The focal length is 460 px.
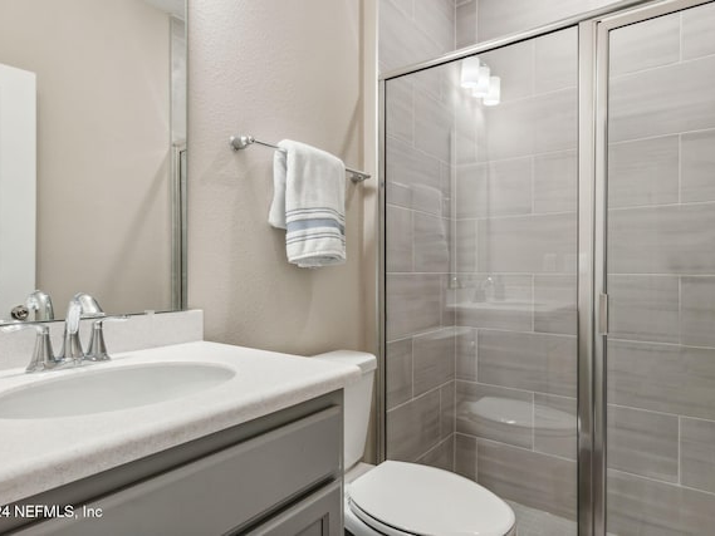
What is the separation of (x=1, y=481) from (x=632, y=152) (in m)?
1.71

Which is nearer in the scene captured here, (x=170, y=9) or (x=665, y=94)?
(x=170, y=9)

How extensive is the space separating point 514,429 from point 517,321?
443 millimetres

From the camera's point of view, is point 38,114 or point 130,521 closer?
point 130,521

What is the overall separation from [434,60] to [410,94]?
0.15 meters

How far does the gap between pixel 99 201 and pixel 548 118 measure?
4.78 feet

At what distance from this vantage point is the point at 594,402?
149 centimetres

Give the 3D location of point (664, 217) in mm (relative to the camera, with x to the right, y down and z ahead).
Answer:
(991, -162, 1468)

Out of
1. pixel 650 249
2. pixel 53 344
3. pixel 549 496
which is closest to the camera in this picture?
pixel 53 344

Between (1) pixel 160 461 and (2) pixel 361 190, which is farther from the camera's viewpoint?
(2) pixel 361 190

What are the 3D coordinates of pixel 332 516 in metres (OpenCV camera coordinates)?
(-0.04, 0.45, 0.82)

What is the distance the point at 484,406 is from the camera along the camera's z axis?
1.89m

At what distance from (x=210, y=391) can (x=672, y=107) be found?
1.67m

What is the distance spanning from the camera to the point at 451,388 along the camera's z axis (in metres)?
1.93

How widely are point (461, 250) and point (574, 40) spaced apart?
0.81 metres

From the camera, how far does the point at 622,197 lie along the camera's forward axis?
57.4 inches

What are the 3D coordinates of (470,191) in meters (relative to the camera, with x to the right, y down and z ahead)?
(0.46, -0.31, 1.84)

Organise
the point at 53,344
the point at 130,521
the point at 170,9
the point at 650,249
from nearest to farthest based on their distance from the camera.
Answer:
the point at 130,521
the point at 53,344
the point at 170,9
the point at 650,249

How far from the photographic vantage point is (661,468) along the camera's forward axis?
1588 mm

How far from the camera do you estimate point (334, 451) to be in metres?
0.83

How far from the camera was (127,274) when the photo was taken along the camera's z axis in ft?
3.51

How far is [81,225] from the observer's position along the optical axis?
3.24 feet

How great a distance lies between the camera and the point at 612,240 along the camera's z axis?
57.3 inches
